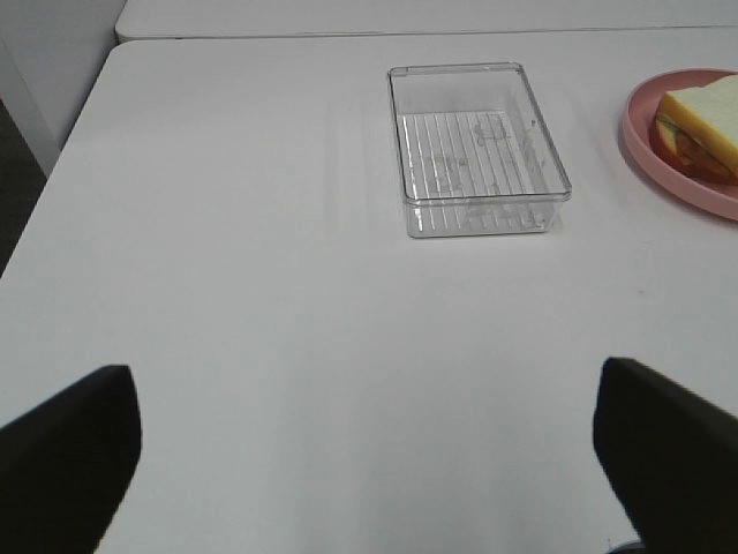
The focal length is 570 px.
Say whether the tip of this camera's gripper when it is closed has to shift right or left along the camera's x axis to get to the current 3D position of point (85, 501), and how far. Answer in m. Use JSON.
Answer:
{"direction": "left", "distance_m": 0.049}

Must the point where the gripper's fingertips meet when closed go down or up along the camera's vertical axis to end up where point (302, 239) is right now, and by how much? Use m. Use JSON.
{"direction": "up", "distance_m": 0.042}

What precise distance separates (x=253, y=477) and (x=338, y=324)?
0.121m

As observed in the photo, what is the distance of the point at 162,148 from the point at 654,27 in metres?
0.599

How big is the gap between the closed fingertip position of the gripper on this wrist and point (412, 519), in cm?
24.7

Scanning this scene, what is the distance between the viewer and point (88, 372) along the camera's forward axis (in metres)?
0.398

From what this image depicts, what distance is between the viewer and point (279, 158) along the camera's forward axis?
1.803 feet

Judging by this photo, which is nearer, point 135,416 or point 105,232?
point 135,416

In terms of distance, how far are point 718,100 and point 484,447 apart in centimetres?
39.8

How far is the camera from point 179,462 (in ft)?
1.172

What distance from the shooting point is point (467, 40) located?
0.690m

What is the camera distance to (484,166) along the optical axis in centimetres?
54.3

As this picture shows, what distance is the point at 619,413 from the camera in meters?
0.112

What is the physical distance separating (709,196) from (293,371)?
1.219ft

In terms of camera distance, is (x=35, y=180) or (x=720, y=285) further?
(x=35, y=180)

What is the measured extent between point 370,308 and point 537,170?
0.668ft

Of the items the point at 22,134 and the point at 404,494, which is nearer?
the point at 404,494

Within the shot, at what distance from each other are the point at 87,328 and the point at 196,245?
0.341 feet

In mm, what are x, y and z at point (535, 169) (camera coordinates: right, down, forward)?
(153, -74, 515)

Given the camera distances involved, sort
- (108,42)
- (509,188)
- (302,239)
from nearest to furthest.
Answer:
(302,239) → (509,188) → (108,42)

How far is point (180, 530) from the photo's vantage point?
331 mm

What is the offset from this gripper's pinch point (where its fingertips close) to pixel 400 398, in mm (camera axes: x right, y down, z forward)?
(23, 67, 263)

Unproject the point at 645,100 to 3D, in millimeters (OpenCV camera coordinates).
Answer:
(283, -153, 582)

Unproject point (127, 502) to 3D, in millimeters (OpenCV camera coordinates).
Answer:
(-142, 149, 341)

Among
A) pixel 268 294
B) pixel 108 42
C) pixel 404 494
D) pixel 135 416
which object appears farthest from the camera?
pixel 108 42

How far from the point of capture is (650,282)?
45.2 cm

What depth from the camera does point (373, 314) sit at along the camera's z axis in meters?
0.431
